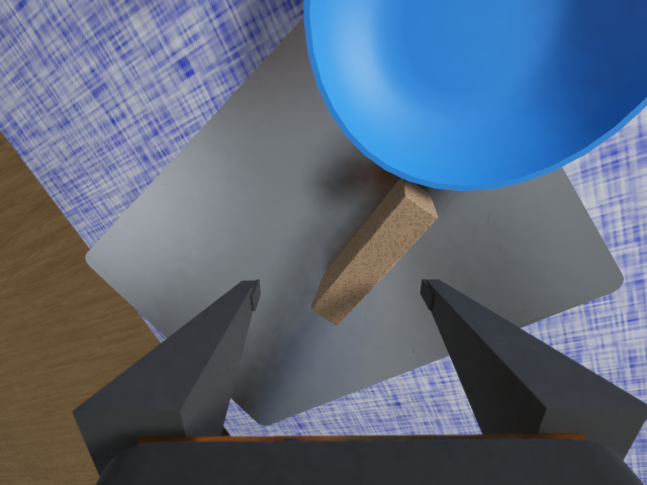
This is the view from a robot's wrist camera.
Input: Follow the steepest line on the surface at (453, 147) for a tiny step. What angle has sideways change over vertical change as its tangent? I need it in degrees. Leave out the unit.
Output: 54
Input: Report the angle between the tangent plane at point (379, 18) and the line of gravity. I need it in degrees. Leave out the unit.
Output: 67
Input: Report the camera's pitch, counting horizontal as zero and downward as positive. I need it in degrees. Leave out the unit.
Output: 62
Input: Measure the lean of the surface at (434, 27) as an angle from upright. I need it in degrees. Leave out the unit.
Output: 90
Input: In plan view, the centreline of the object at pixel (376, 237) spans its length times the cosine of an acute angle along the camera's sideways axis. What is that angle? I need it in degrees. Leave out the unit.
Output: 57
